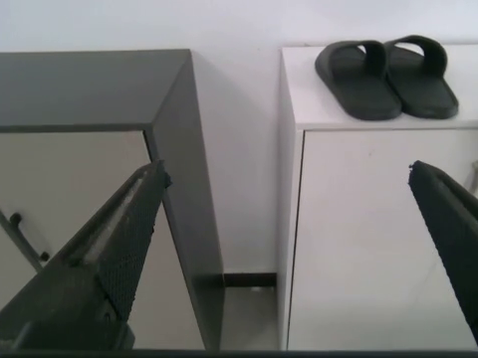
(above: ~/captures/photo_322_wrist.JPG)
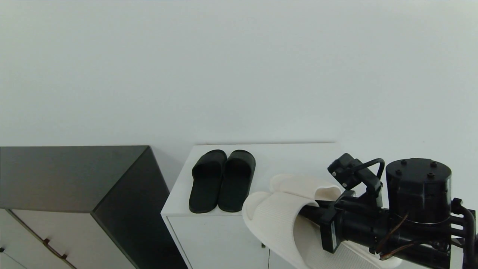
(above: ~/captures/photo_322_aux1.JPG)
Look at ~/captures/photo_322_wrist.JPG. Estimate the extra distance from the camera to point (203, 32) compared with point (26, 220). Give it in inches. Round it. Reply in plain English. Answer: My estimate is 3 inches.
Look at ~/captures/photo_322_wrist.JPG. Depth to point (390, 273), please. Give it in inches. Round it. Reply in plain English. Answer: It's roughly 18 inches from the lens.
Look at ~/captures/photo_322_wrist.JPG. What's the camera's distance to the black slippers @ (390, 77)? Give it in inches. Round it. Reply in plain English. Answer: 14 inches, roughly.
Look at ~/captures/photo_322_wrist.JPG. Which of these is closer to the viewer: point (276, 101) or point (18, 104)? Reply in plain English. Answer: Point (18, 104) is nearer.
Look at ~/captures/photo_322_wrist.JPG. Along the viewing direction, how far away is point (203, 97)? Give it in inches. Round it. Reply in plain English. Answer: Maybe 22 inches.
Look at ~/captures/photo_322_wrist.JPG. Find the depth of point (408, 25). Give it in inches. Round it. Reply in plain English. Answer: It's roughly 18 inches from the lens.
